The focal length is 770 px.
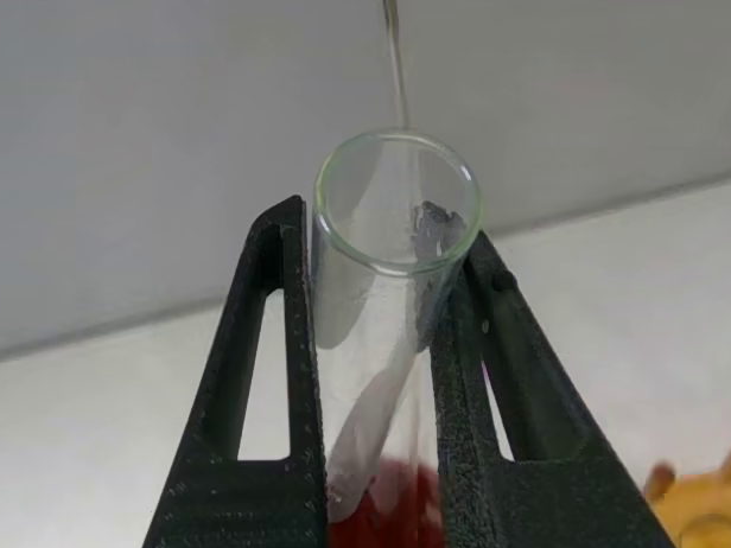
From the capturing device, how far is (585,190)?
0.427 metres

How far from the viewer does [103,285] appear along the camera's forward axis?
40.7 cm

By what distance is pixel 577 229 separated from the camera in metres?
0.435

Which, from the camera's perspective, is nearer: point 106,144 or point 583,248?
point 106,144

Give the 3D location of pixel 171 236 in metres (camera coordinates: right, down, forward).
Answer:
(-0.100, -0.019, 0.387)

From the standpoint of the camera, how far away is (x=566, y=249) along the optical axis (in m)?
0.429

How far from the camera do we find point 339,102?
0.341m

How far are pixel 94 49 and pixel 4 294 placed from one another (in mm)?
169

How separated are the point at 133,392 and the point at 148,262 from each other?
0.073 metres

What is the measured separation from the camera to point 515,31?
0.331 metres

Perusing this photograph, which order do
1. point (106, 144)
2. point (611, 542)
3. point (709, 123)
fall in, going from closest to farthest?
point (611, 542)
point (106, 144)
point (709, 123)

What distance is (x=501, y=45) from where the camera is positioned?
0.335 metres

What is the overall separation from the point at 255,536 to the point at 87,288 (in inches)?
14.20

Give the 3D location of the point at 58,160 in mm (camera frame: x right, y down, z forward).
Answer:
(-139, -51, 333)

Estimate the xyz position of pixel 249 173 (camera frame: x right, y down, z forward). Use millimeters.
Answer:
(-56, -48, 365)

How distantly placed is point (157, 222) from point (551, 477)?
0.324 m

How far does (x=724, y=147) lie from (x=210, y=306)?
293 millimetres

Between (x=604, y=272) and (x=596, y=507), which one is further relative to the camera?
(x=604, y=272)

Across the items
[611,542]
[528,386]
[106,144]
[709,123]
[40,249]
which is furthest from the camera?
[709,123]

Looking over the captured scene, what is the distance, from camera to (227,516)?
7.6cm

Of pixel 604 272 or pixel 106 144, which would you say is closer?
pixel 106 144

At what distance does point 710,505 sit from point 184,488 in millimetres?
223

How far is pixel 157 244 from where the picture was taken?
1.277 ft
